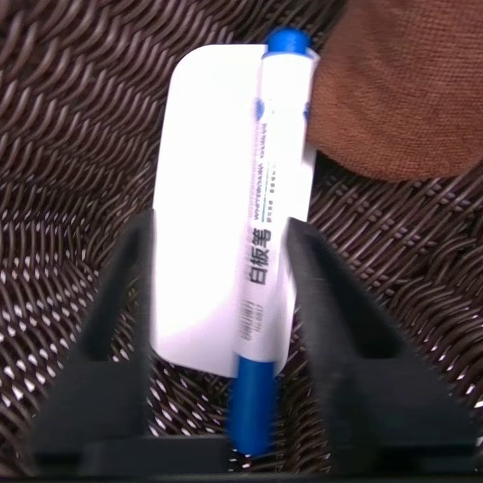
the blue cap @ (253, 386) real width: 0.02 m
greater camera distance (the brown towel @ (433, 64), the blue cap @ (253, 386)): The blue cap
